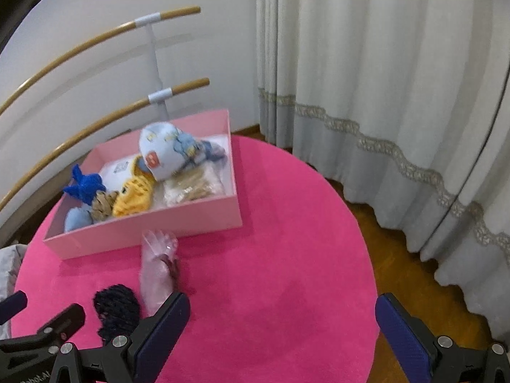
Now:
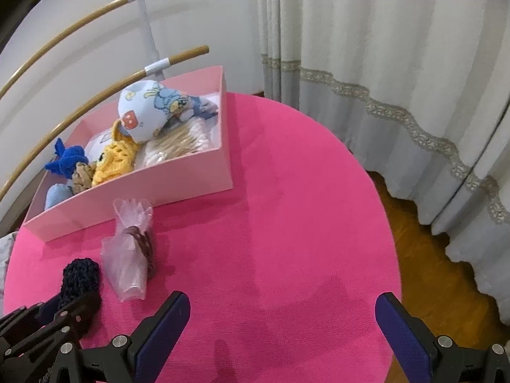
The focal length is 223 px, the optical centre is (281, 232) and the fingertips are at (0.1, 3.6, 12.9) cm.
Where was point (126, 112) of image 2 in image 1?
[149, 152]
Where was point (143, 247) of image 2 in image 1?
[171, 272]
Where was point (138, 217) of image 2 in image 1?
[166, 246]
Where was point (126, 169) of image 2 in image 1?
[147, 203]
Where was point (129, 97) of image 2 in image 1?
[150, 138]
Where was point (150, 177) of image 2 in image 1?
[175, 214]
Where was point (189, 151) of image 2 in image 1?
[205, 193]
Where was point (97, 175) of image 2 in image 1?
[119, 205]
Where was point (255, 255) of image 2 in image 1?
[264, 279]
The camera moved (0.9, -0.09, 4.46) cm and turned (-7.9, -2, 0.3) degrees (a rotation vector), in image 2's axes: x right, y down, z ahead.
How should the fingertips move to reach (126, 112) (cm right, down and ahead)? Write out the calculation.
Match in image 1: (149, 152)
Lens distortion: too large to triangulate
Estimated depth ≈ 15.8 cm
Right of the camera ≈ -15.4 cm
Down from the camera ≈ -12.0 cm
Offset = (right, down, depth) - fingertips = (-15.4, -12.0, 15.8) - (0.1, 3.6, 12.9) = (-15.5, -15.6, 2.9) cm
Between the fingers? no
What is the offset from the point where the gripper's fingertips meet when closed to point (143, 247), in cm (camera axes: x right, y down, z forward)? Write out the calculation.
Match in image 1: (171, 272)
Lens distortion: too large to triangulate
Estimated depth ≈ 13.9 cm
Right of the camera ≈ -10.0 cm
Down from the camera ≈ 1.1 cm
Offset = (right, down, depth) - fingertips = (-10.0, 1.1, 13.9) - (0.1, 3.6, 12.9) = (-10.1, -2.5, 1.0) cm
Between the fingers? no
